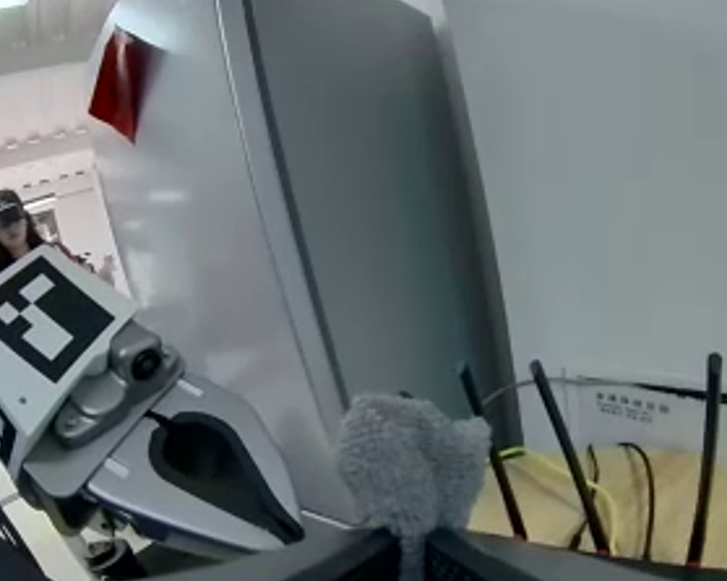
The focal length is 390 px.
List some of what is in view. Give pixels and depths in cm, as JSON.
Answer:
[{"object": "small grey cloth", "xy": [410, 454], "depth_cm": 10.2}]

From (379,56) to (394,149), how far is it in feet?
0.547

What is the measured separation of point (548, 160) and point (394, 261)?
267 millimetres

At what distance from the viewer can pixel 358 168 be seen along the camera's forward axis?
558 mm

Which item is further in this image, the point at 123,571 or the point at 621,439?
the point at 123,571

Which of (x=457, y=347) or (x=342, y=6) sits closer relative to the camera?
(x=342, y=6)

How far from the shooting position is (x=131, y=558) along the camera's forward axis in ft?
1.826

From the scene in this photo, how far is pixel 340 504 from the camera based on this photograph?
1.612 ft

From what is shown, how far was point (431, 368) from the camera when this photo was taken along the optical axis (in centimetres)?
66.5

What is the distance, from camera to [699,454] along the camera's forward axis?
0.366m

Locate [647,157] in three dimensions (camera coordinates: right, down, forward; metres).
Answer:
(0.326, -0.165, 0.386)

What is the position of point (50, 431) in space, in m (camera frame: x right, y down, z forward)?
(-0.158, 0.065, 0.164)

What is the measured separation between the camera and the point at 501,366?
859 mm

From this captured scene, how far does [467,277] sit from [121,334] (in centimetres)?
69.8

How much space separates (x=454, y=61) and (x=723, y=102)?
58.5 cm

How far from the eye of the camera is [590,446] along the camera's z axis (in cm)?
46.3

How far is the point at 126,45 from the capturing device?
50.2 cm

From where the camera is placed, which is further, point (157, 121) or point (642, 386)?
point (157, 121)
